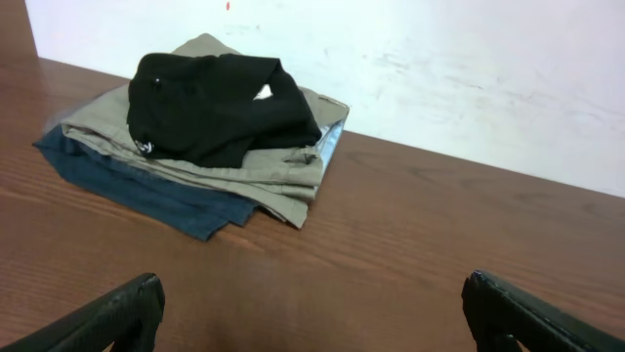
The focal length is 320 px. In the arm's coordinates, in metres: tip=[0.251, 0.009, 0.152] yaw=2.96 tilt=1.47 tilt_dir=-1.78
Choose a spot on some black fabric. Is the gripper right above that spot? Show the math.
Black fabric: at (198, 120)
Where the gripper would land: below the image
Offset right in the image ~ -0.107 m
Offset up in the image ~ 0.252 m
Image right, in the arm's axes = (cos(yaw), sin(yaw)) = (cos(2.96), sin(2.96)) = (-0.984, 0.181)
Image up, in the arm's axes = (-sin(yaw), cos(yaw)) = (-0.181, -0.984)
Move = offset right * image right + offset up * image up = -0.107 * (-0.984, 0.181) + 0.252 * (-0.181, -0.984) = (0.060, -0.267) m
New position = tip + move = (0.251, 0.009) + (0.060, -0.267) = (0.311, -0.258) m
Length of the move = sqrt(0.060**2 + (-0.267)**2) = 0.274 m
Lined up (within 0.02 m)? 0.274 >= 0.02, so no
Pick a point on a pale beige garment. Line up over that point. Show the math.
Pale beige garment: at (276, 179)
Where the gripper would land: below the image
Offset right in the image ~ -0.014 m
Offset up in the image ~ 0.220 m
Image right, in the arm's axes = (cos(yaw), sin(yaw)) = (cos(2.96), sin(2.96)) = (-0.984, 0.181)
Image up, in the arm's axes = (-sin(yaw), cos(yaw)) = (-0.181, -0.984)
Move = offset right * image right + offset up * image up = -0.014 * (-0.984, 0.181) + 0.220 * (-0.181, -0.984) = (-0.026, -0.219) m
New position = tip + move = (0.251, 0.009) + (-0.026, -0.219) = (0.225, -0.210) m
Length of the move = sqrt((-0.026)**2 + (-0.219)**2) = 0.221 m
Lined up before the move (within 0.02 m)? 0.221 >= 0.02, so no
